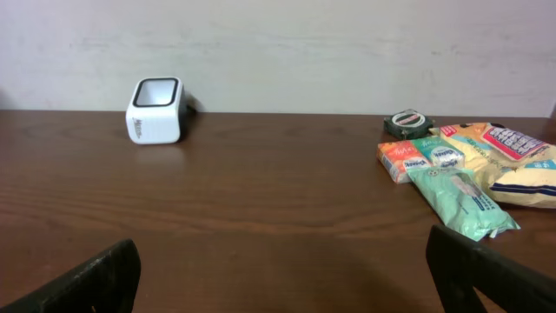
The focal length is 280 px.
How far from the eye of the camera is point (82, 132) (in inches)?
21.28

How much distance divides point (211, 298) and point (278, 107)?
0.42 m

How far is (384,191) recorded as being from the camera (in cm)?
38.6

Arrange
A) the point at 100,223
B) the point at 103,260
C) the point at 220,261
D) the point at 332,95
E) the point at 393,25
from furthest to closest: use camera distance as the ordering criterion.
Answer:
the point at 332,95 → the point at 393,25 → the point at 100,223 → the point at 220,261 → the point at 103,260

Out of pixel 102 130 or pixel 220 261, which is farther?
pixel 102 130

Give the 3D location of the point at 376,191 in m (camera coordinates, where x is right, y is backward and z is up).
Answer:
(0.139, -0.387, -0.050)

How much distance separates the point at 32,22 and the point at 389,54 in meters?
0.69

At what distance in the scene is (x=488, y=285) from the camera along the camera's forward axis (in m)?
0.07

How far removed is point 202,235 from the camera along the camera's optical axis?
0.32m

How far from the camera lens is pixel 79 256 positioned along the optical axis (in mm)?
296

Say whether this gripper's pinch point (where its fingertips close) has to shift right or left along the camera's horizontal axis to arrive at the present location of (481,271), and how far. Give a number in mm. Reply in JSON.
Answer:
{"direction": "right", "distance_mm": 51}

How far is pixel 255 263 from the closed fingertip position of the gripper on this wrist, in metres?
0.21

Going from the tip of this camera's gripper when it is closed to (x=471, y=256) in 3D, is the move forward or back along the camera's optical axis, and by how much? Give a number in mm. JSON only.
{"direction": "back", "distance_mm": 22}

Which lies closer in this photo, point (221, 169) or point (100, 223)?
point (100, 223)

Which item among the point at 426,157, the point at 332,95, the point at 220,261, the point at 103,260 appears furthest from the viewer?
the point at 332,95

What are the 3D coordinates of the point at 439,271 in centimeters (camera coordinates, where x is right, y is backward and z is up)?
(4.9, -8.4, -3.5)

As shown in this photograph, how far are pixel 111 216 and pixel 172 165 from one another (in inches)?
4.70

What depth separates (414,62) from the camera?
54.1cm

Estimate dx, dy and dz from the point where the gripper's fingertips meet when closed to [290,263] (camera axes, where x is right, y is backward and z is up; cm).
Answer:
(1.6, -19.4, -7.6)

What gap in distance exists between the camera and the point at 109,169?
43.4 cm

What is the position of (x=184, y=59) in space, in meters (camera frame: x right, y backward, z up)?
(-0.181, -0.559, 0.191)

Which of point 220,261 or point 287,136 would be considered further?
point 287,136

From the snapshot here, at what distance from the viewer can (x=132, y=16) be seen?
521 mm

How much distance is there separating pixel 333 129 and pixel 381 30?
198 mm

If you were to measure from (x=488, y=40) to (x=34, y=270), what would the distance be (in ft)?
2.47

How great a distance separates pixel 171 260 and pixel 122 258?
0.24 meters

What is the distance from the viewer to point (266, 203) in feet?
1.21
